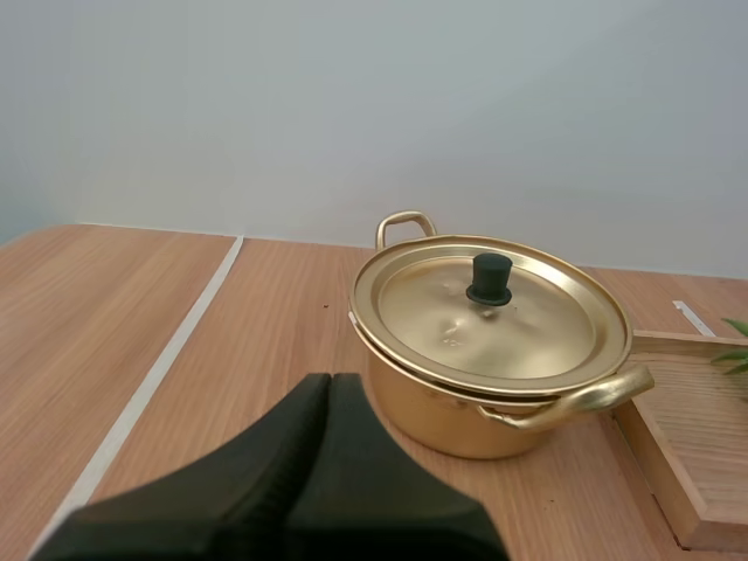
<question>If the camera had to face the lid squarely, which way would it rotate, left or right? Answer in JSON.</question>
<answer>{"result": "right"}</answer>
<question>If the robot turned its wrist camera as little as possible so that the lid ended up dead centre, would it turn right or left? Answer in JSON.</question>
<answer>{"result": "right"}</answer>
